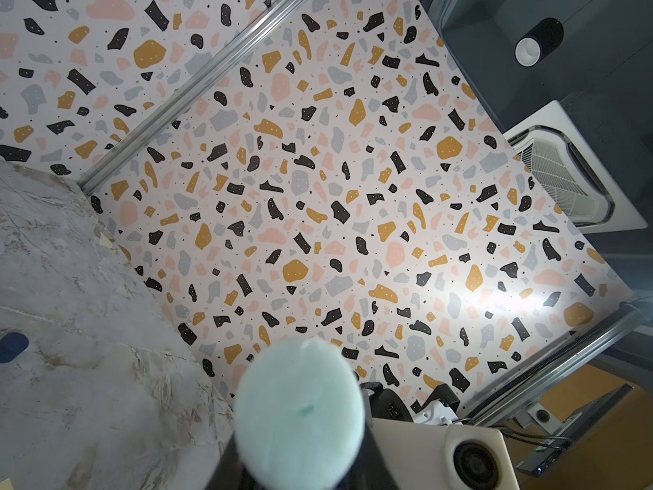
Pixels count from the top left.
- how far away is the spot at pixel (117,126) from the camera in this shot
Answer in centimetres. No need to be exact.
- About 62 centimetres.
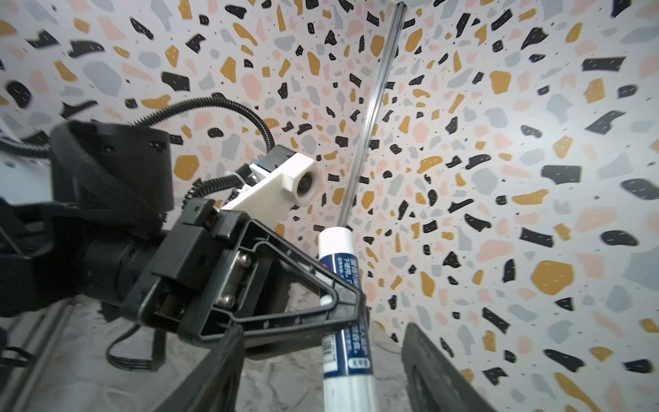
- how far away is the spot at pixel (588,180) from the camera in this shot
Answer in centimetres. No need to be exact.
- About 42 centimetres.
